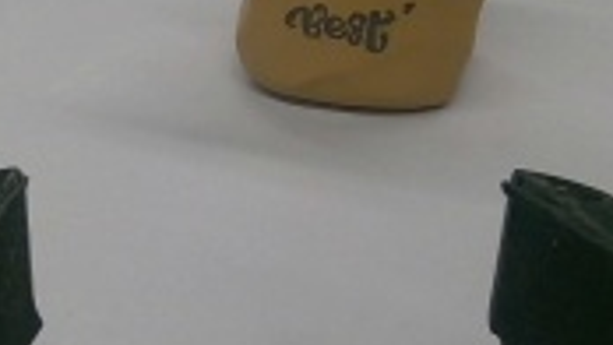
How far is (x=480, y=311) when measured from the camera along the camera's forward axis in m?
0.192

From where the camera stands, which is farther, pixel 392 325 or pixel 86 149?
pixel 86 149

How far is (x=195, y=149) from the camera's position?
24.6 centimetres

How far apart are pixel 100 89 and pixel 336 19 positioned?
9.4 centimetres

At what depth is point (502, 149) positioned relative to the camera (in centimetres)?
24.6

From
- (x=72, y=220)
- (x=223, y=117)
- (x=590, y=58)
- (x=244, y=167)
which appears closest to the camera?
(x=72, y=220)

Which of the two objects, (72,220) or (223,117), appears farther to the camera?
(223,117)

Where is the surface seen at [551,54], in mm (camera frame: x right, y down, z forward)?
(87, -42, 292)

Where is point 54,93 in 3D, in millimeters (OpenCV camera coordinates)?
(-93, -29, 274)

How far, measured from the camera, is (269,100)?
26.8 centimetres

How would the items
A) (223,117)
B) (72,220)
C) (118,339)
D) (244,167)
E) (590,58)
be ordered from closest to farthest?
(118,339) → (72,220) → (244,167) → (223,117) → (590,58)

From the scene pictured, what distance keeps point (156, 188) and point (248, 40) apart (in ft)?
0.209

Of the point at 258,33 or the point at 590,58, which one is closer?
the point at 258,33

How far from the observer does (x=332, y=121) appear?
0.845ft

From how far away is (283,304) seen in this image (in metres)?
0.193

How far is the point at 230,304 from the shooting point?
193mm

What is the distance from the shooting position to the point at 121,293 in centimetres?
19.5

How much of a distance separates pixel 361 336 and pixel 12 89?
6.60 inches

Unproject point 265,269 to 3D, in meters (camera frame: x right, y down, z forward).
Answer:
(-0.011, 0.026, 0.203)

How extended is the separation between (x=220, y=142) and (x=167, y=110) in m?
0.028

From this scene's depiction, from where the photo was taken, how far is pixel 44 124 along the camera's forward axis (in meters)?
0.257

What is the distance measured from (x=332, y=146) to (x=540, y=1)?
0.131 meters

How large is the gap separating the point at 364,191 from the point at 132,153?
0.247 ft
